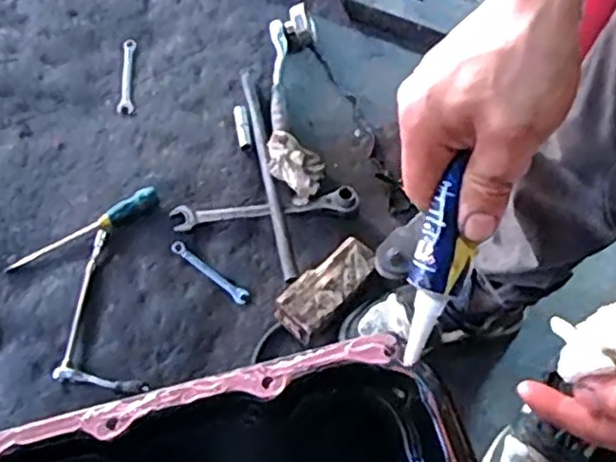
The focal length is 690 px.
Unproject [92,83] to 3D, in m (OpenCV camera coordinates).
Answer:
(-0.372, -0.255, 1.185)

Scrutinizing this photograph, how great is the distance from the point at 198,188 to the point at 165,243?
0.374 ft

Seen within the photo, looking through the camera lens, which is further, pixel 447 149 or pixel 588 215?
pixel 588 215

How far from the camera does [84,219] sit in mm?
1062

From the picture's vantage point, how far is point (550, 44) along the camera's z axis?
293mm

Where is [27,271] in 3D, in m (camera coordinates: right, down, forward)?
(-0.411, 0.059, 1.016)

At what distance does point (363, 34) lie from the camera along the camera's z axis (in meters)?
1.31

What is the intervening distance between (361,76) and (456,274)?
3.101 feet

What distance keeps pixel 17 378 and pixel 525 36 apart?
84.9 cm

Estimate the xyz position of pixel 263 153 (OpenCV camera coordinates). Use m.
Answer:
(-0.071, -0.124, 1.091)

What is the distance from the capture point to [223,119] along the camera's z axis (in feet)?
3.88

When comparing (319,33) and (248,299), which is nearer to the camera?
(248,299)

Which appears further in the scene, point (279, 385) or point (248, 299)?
point (248, 299)

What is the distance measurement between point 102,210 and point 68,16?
41.3 cm

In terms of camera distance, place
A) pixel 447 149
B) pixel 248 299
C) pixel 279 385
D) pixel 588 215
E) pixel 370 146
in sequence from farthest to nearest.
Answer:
pixel 370 146 → pixel 248 299 → pixel 588 215 → pixel 279 385 → pixel 447 149

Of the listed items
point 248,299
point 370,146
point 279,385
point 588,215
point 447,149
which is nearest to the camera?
point 447,149

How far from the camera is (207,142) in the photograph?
115.4 centimetres

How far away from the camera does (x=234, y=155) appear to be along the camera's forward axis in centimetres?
114.3

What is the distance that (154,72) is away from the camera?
3.982ft

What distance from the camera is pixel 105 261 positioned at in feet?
3.34

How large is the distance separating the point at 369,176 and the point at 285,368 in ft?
2.50

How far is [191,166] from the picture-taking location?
1130 millimetres

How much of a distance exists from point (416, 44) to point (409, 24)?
3.9 cm
